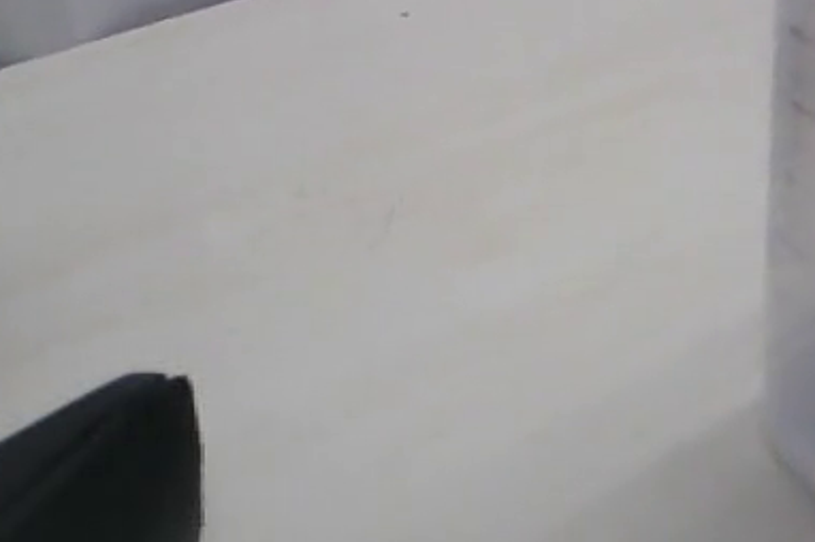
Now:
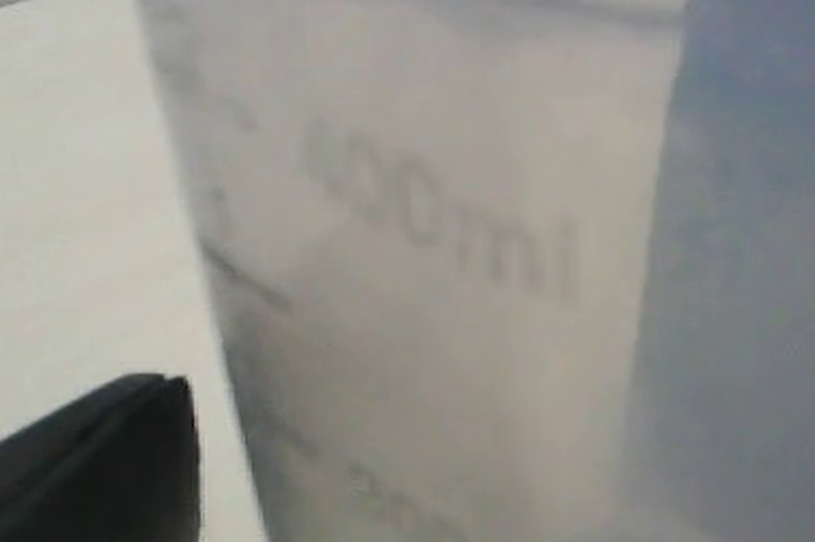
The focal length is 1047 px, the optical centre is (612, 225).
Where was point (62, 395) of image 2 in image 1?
[586, 174]
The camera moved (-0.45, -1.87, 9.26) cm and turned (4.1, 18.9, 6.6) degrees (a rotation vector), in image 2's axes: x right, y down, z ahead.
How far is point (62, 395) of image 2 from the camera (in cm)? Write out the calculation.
Match in image 1: (586, 174)
Lens distortion: small
Without the rotation = (586, 174) rotated by (-4.1, -18.9, -6.6) degrees = (223, 273)
Shift in x = 223 - 62 = 161 px
Pixels from centre = 223 - 612 = -389 px
Depth = (focal length × move right - pixels from centre × move ahead) / shift = (1047 × (-0.45) - (-389) × 9.26) / 161 = (-471.15 - (-3602.14)) / 161 = 3130.99 / 161 = 19.4 cm
